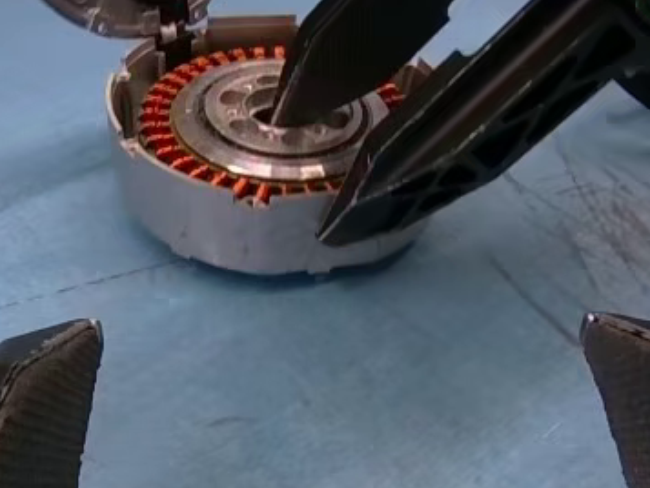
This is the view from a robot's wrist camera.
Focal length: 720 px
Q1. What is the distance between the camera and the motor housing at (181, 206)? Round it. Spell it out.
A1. Seventeen centimetres

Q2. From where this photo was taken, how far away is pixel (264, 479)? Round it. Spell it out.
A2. Thirteen centimetres

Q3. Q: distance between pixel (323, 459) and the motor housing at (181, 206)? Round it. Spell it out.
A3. Seven centimetres

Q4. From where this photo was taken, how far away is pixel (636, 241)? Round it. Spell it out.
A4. Twenty centimetres

